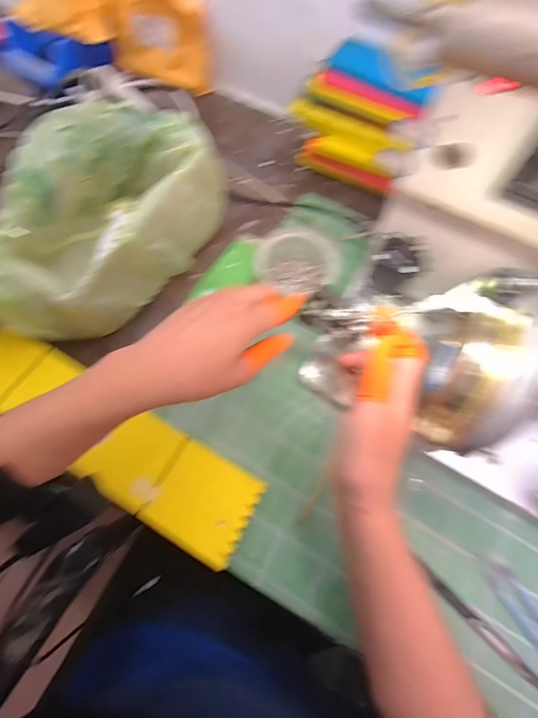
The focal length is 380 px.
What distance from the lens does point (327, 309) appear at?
0.342 meters

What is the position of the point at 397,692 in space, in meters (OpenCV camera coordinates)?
(0.089, 0.227, 0.301)

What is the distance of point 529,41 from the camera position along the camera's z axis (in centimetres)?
10.3

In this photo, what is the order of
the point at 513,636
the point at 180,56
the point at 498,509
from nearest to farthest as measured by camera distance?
1. the point at 513,636
2. the point at 498,509
3. the point at 180,56

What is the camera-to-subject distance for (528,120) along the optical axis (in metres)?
0.215

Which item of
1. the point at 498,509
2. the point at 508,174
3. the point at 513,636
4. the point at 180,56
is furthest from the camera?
the point at 180,56

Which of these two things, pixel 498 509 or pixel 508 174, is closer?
pixel 508 174

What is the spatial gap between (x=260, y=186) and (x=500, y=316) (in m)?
0.370

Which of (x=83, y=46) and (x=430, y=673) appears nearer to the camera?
(x=430, y=673)

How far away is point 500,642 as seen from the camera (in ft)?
1.248

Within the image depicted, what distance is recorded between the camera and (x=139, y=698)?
0.403 m

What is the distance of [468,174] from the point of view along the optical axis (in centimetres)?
26.5

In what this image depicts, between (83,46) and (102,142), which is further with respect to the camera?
(83,46)

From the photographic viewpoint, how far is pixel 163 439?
0.402 meters

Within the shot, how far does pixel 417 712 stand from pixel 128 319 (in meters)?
0.433

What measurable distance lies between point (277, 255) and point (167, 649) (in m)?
0.436

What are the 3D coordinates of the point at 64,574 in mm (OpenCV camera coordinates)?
(-214, 219, 429)

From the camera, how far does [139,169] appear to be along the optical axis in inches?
17.75

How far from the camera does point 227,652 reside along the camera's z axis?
433mm

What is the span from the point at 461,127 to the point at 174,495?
0.399 metres

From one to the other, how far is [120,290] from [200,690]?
410mm

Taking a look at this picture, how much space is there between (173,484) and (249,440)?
3.45 inches

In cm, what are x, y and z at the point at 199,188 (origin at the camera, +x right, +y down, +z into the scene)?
(-8.5, -20.9, 43.1)
